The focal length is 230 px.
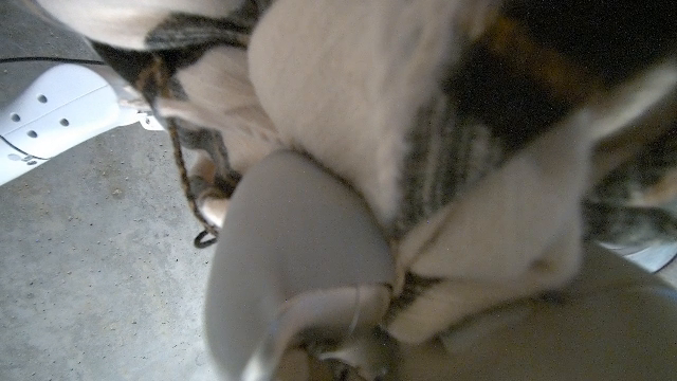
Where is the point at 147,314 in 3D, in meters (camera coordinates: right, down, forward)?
(-0.572, 0.308, 0.699)

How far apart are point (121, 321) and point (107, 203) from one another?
312mm

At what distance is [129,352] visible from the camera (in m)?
0.688

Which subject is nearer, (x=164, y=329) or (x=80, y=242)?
(x=80, y=242)

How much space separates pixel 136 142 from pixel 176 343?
57.4 cm

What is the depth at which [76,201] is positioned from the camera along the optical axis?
0.593 meters

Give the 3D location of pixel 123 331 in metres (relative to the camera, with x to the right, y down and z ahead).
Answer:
(-0.623, 0.343, 0.675)

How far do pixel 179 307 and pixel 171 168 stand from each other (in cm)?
39.8

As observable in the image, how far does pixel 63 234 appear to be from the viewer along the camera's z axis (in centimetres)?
58.8

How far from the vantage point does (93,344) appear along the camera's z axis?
0.645m

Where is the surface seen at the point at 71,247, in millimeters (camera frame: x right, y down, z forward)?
(-685, 105, 599)

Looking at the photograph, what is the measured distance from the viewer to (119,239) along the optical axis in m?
0.643

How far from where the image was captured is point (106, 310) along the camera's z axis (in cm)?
65.0

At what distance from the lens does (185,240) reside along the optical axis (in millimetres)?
723

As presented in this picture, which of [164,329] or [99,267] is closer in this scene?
[99,267]

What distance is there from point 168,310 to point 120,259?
0.639ft

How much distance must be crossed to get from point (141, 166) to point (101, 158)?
0.266 feet

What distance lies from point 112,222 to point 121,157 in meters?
0.164

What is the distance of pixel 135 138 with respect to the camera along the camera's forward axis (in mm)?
633

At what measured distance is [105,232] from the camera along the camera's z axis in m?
0.628
